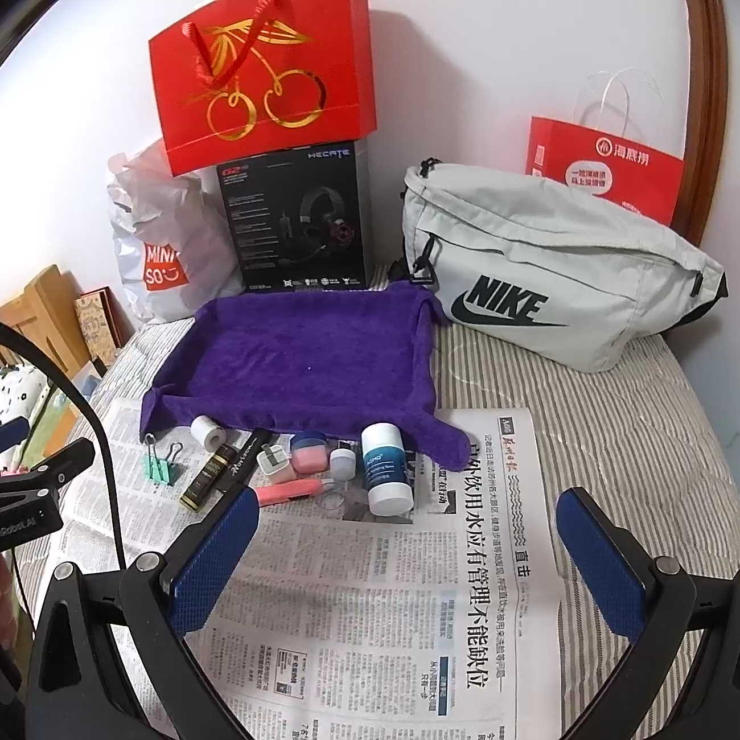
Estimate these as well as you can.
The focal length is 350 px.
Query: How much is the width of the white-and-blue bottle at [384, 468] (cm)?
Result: Probably around 3.6cm.
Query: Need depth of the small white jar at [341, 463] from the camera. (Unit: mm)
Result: About 297mm from the camera.
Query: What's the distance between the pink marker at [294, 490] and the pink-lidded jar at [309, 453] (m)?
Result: Approximately 0.038m.
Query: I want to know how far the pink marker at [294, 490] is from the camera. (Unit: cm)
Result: I'd say 28.3cm.
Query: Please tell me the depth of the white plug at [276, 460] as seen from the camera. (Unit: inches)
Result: Estimated at 11.3in.
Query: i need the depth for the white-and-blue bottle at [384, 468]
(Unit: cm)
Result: 27.4cm.
